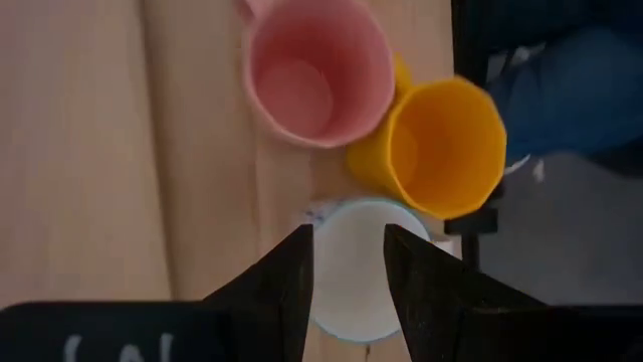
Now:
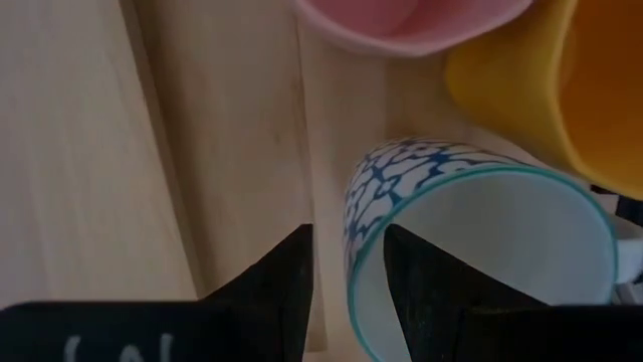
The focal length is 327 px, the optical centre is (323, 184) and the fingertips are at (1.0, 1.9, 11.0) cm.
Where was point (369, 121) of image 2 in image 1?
[300, 190]
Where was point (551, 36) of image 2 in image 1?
[387, 128]
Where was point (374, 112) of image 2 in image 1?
[303, 184]
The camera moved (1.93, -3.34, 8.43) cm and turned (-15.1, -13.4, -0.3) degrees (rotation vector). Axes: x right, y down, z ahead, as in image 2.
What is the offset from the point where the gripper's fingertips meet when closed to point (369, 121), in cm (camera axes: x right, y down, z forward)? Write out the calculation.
In image 1: (300, 190)
Lens distortion: small
With the camera's turn undone = (300, 190) rotated by (15.1, 13.4, 0.3) degrees = (378, 101)
Parallax in y = 101 − 121 = -20 px
Pixels from centre = 101 − 184 = -83 px
Depth = (focal length × move down − pixels from centre × move ahead) / parallax = (327 × (-3.34) − (-83) × 8.43) / (-20) = (-1092.18 − (-699.69)) / (-20) = -392.49 / (-20) = 19.6 cm
Right of the camera = (x − centre x) × depth / focal length = (369 − 323) × 19.6 / 327 = 2.8 cm
Down from the camera = (y − centre y) × depth / focal length = (121 − 184) × 19.6 / 327 = -3.8 cm
From the fingertips = (right, down, depth) − fingertips = (2.8, -3.8, 19.6) − (1.0, 1.9, 11.0) = (1.8, -5.7, 8.6) cm
Is that point where the fingertips would close? no
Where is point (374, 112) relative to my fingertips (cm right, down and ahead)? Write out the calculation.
In image 1: (303, 184)
Lens distortion: small
With the camera's turn undone = (303, 184) rotated by (15.1, 13.4, 0.3) degrees = (381, 95)
Parallax in y = 95 − 112 = -17 px
Pixels from centre = 95 − 184 = -89 px
Depth = (focal length × move down − pixels from centre × move ahead) / parallax = (327 × (-3.34) − (-89) × 8.43) / (-17) = (-1092.18 − (-750.27)) / (-17) = -341.91 / (-17) = 20.1 cm
Right of the camera = (x − centre x) × depth / focal length = (374 − 323) × 20.1 / 327 = 3.1 cm
Down from the camera = (y − centre y) × depth / focal length = (112 − 184) × 20.1 / 327 = -4.4 cm
From the fingertips = (right, down, depth) − fingertips = (3.1, -4.4, 20.1) − (1.0, 1.9, 11.0) = (2.1, -6.3, 9.1) cm
Is that point where the fingertips would close? no
